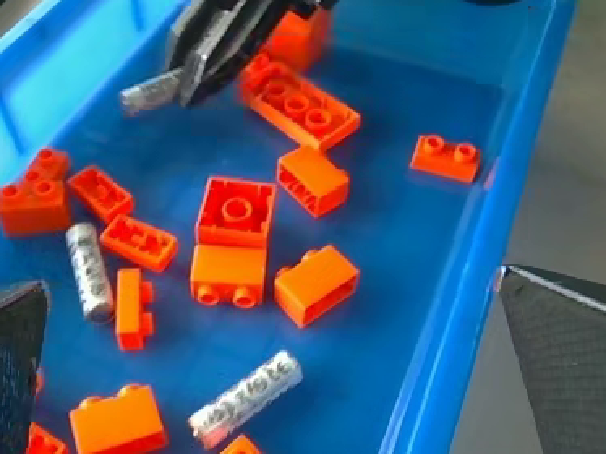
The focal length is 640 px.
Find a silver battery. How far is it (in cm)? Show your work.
Position in the image: (251, 394)
Edge pixels: (195, 437), (296, 361)
Apparent size = √((296 - 195)² + (437 - 361)²) = 126 px
Physical size ≈ 4.4 cm
Depth = focal length · physical size / apparent size = 640 · 4.4 / 126 = 22.3 cm
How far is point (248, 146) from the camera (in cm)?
30.8
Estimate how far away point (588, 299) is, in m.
0.079
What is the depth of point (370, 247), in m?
0.270
